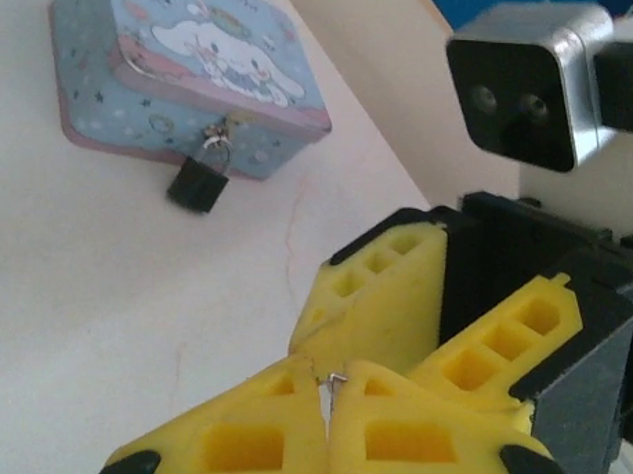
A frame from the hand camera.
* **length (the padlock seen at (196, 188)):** 0.05 m.
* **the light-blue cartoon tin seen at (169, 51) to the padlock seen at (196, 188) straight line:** 0.09 m.
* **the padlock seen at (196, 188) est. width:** 0.03 m.
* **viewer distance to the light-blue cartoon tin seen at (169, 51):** 0.32 m.
